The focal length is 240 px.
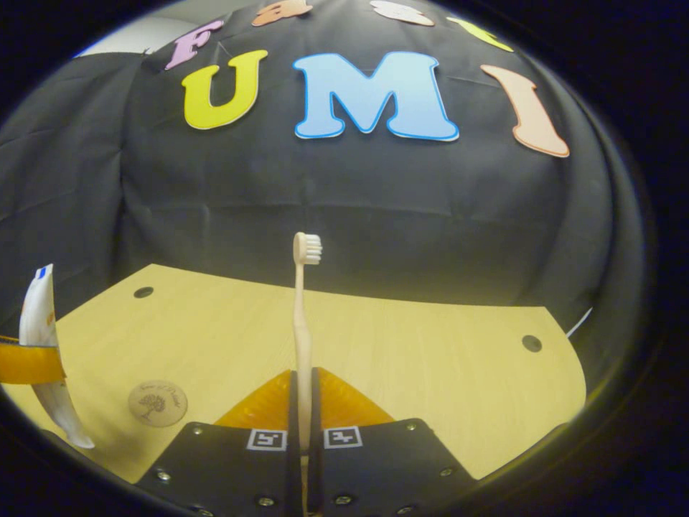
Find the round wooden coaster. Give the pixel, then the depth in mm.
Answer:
(158,402), 162 mm

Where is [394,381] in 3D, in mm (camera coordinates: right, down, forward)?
(77, 188, 272)

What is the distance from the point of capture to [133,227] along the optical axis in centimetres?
62.6

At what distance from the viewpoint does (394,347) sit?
341 millimetres

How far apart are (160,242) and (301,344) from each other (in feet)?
2.829

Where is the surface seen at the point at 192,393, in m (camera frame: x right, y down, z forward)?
(-0.186, 0.201, 0.201)

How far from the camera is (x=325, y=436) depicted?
0.061 meters

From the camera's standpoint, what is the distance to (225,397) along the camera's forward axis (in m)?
0.212

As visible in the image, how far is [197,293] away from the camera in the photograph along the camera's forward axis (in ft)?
1.432

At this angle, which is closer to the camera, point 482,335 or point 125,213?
point 482,335

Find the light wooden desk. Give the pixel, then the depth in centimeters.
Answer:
(416,358), 31.5 centimeters

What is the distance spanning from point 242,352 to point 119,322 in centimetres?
29.3

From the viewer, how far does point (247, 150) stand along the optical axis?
0.504 meters

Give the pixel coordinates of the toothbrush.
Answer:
(302, 317)

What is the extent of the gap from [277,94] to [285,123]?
0.366 feet

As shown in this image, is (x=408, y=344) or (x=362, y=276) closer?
(x=408, y=344)

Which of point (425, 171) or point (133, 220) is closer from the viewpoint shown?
point (425, 171)

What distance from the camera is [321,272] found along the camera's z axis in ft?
1.859

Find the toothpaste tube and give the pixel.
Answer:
(39,329)

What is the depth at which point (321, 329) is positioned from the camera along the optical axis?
37.8cm

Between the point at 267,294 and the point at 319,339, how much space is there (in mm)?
185
